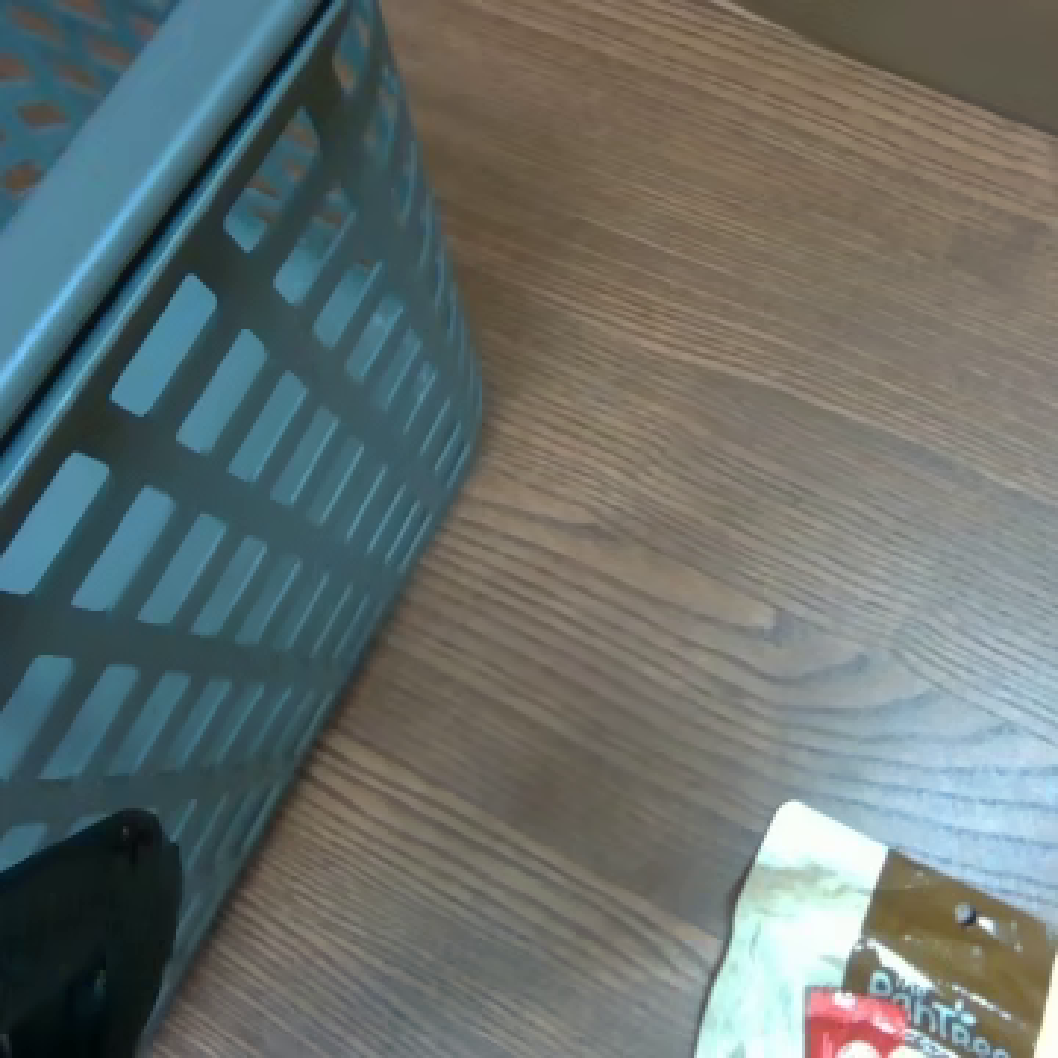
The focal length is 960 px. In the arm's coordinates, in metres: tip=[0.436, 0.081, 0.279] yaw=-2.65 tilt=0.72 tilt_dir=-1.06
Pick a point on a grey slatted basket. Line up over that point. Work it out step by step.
Grey slatted basket: at (92, 545)
Going straight down, the gripper lands at: (686, 813)
Error right in the image ≈ -0.108 m
Error up in the image ≈ 0.051 m
Image right, in the arm's axes = (cos(yaw), sin(yaw)) = (cos(-2.65), sin(-2.65)) = (-0.882, -0.472)
Image up, in the arm's axes = (-sin(yaw), cos(yaw)) = (0.472, -0.882)
Move = error right × image right + error up × image up = -0.108 × (-0.882, -0.472) + 0.051 × (0.472, -0.882) = (0.119, 0.006) m
New position = tip + move = (0.436, 0.081) + (0.119, 0.006) = (0.555, 0.087) m
Length of the move = √(0.119² + 0.006²) = 0.119 m
Already lined up (within 0.02 m)? 0.119 ≥ 0.02, so no
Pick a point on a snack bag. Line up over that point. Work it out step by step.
Snack bag: at (856, 924)
Going straight down, the gripper lands at: (686, 813)
Error right in the image ≈ 0.062 m
Error up in the image ≈ -0.039 m
Image right, in the arm's axes = (cos(yaw), sin(yaw)) = (cos(-2.65), sin(-2.65)) = (-0.882, -0.472)
Image up, in the arm's axes = (-sin(yaw), cos(yaw)) = (0.472, -0.882)
Move = error right × image right + error up × image up = 0.062 × (-0.882, -0.472) + (-0.039) × (0.472, -0.882) = (-0.073, 0.005) m
New position = tip + move = (0.436, 0.081) + (-0.073, 0.005) = (0.363, 0.086) m
Length of the move = √((-0.073)² + 0.005²) = 0.073 m
Already lined up (within 0.02 m)? 0.073 ≥ 0.02, so no
